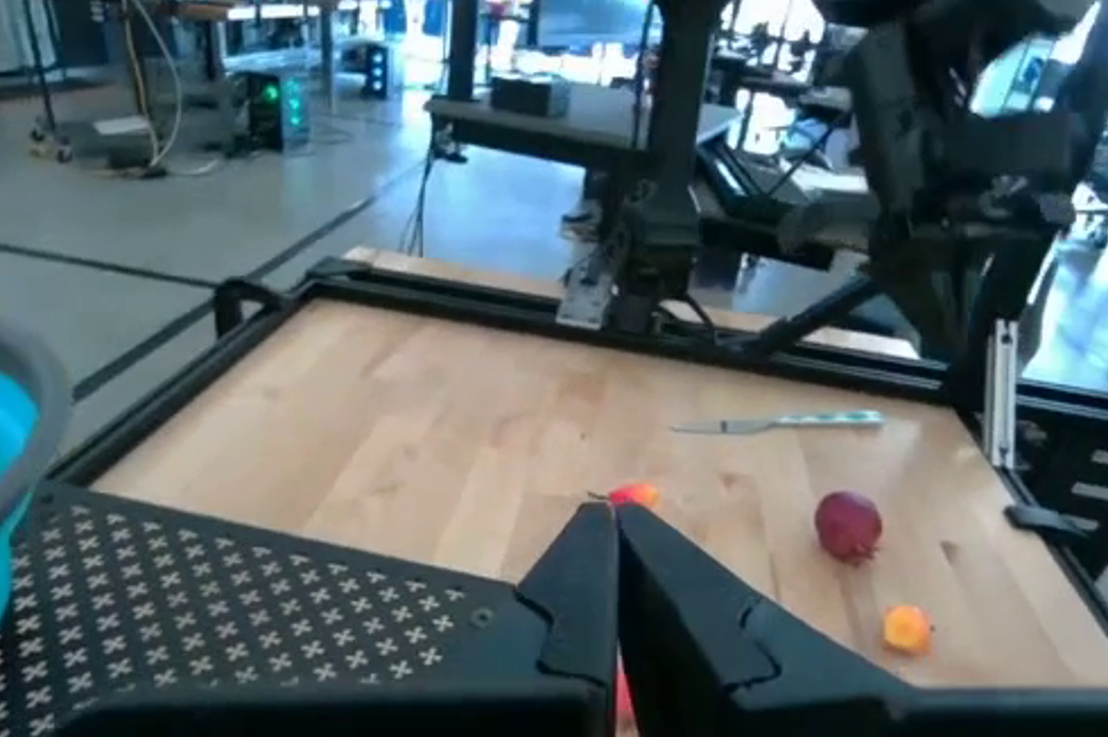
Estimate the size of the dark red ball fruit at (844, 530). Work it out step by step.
Actual size ≈ 4.8 cm
Edge pixels: (836, 557), (857, 495)
Size in the image = √((857 - 836)² + (557 - 495)²) = 65 px
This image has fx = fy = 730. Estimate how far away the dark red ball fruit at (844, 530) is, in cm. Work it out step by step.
Depth = focal length × actual size / size in the image = 730 × 4.8 / 65 = 53.9 cm
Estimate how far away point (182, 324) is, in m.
2.64
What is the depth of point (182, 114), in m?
4.60
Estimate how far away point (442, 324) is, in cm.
82.1
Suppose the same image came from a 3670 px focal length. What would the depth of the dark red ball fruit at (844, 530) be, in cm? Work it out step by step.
Depth = focal length × actual size / size in the image = 3670 × 4.8 / 65 = 271.0 cm
